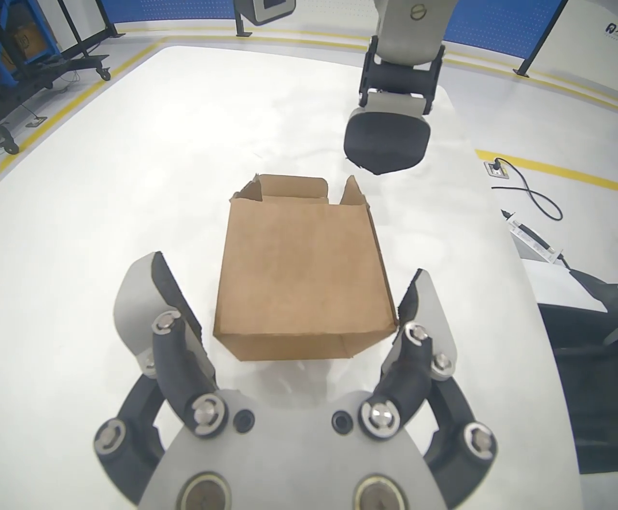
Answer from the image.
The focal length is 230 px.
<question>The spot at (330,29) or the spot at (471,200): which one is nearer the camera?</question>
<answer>The spot at (471,200)</answer>
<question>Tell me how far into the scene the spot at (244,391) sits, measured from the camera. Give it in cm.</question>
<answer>15.4 cm</answer>
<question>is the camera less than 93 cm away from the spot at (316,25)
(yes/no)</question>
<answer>No</answer>
